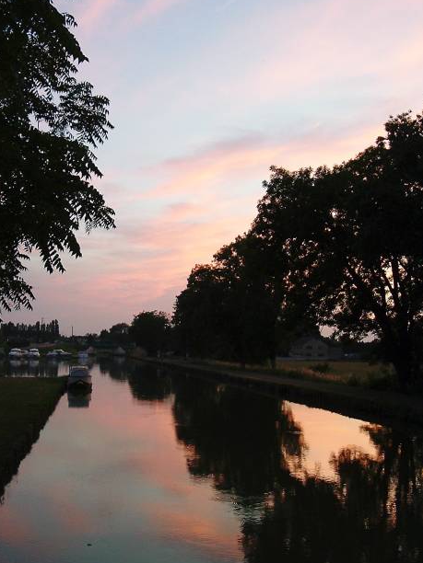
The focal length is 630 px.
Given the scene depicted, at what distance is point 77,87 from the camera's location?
28.0 feet

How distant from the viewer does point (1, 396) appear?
3243cm

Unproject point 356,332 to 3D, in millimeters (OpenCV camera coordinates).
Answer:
(8539, 3022, 37475)

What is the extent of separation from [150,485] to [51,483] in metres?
2.37

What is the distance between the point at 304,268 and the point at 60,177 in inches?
1231

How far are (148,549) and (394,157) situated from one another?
2235 cm

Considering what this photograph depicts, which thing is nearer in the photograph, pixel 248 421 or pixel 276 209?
pixel 248 421

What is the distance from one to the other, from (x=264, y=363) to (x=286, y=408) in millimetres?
42495

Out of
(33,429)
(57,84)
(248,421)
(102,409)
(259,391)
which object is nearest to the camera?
(57,84)

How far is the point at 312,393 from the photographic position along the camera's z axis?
3672cm

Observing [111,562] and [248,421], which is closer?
[111,562]

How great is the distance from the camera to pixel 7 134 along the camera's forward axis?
238 inches

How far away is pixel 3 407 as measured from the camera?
87.7 ft

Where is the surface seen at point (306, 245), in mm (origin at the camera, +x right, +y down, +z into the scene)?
(5391, -2064, 36156)

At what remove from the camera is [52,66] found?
7622 mm

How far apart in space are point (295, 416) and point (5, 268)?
22598 millimetres

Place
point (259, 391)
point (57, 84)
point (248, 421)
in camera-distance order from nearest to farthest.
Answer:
point (57, 84) < point (248, 421) < point (259, 391)

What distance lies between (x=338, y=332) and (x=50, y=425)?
61.7ft

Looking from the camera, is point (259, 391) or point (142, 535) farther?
point (259, 391)

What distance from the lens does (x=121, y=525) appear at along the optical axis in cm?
1153

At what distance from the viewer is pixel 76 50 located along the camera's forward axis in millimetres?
6473

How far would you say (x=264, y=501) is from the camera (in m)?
13.2

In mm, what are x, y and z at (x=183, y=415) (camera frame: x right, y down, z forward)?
(-1292, 6268, 29533)
